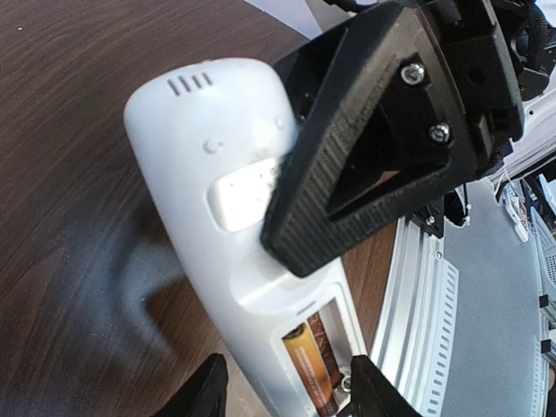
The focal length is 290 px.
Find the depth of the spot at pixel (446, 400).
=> 0.258m.
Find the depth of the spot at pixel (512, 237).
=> 0.513m.
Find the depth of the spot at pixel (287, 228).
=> 0.065m.
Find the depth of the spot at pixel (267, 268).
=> 0.070m.
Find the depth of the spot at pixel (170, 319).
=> 0.187m.
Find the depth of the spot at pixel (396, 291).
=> 0.293m.
